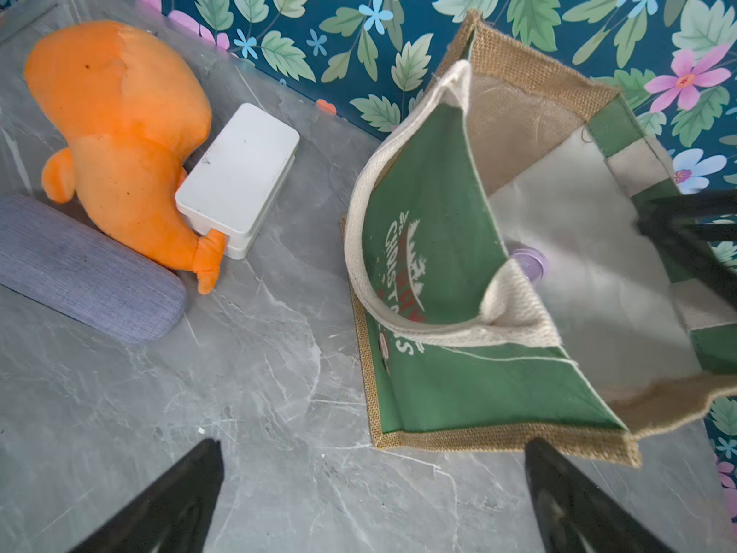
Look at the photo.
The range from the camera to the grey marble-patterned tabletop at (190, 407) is 26.6 cm.
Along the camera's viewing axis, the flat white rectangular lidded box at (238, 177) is 30.0 cm out.
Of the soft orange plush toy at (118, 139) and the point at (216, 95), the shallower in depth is the soft orange plush toy at (118, 139).
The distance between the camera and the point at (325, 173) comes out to 41.2 cm.
